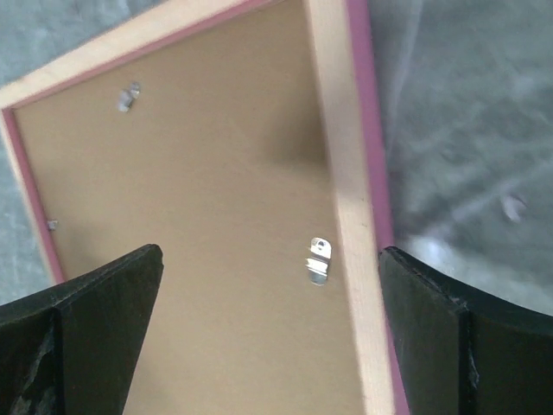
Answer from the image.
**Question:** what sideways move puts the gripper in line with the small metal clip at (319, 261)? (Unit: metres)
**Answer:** 0.023m right

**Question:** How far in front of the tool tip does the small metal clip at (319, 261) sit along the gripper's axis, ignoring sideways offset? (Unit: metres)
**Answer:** 0.018m

